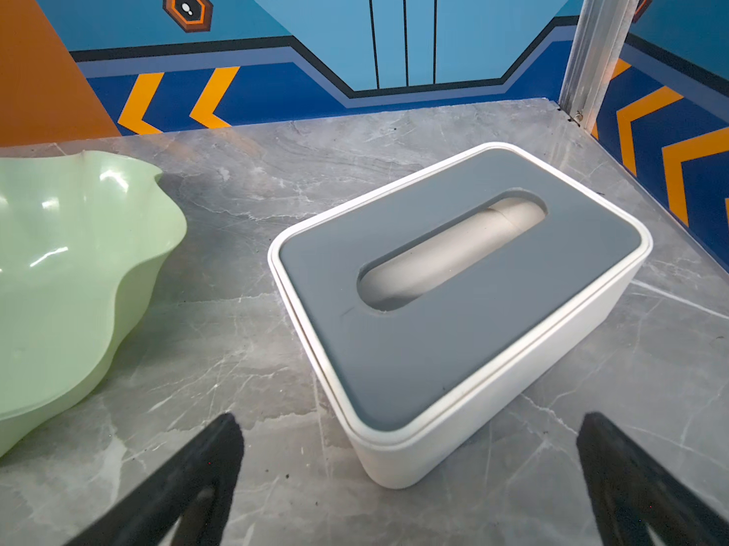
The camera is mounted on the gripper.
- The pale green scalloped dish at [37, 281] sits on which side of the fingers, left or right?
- Left, I think.
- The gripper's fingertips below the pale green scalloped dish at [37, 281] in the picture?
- Yes.
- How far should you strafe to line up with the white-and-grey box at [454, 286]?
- Roughly 0.8 inches right.
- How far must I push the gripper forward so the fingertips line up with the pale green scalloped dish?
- 5.4 inches ahead.
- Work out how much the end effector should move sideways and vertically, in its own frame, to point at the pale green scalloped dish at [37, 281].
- You'd move 10.2 inches left and 1.6 inches down.
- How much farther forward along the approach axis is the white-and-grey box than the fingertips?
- The white-and-grey box: 2.7 inches.
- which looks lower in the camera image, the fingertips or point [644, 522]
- In the camera image, point [644, 522] appears lower than the fingertips.
